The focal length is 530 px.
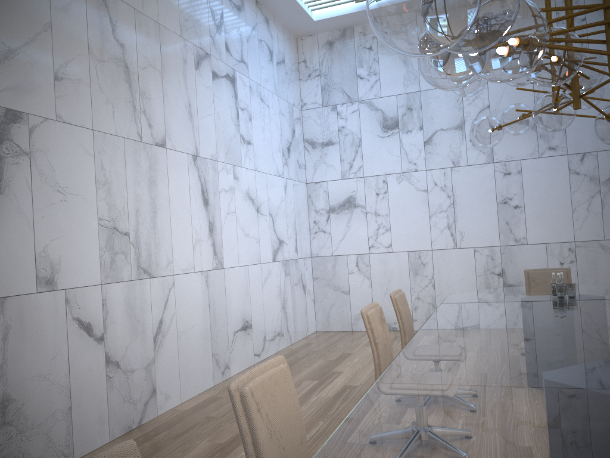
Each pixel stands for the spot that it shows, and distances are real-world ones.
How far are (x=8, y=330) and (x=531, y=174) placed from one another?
693cm

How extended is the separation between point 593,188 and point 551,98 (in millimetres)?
4558

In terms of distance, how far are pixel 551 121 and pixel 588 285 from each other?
272 cm

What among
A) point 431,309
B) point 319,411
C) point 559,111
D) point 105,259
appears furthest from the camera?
point 431,309

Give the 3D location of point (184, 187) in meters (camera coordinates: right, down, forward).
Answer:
(-1.24, -0.43, 5.47)

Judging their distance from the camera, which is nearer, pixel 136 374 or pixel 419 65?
pixel 419 65

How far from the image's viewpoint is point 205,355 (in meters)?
5.60

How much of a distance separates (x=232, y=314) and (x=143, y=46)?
307 centimetres

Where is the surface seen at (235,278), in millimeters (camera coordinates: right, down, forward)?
(-835, 598, 6356)

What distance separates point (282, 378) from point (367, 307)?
1.68 meters

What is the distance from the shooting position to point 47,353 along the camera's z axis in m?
3.69

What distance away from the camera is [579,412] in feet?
5.82

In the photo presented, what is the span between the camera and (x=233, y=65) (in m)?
6.71

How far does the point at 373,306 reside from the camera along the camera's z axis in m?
3.89

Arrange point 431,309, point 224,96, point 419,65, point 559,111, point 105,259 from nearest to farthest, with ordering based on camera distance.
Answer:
point 419,65, point 559,111, point 105,259, point 224,96, point 431,309

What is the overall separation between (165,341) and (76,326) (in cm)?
113

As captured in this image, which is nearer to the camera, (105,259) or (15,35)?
(15,35)

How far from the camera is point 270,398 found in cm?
201

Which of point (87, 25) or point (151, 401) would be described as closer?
point (87, 25)

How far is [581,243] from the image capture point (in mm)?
7507

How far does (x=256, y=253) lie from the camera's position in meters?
6.94

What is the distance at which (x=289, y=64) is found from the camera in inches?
340

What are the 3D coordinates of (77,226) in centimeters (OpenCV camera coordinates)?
(-174, -2, 404)
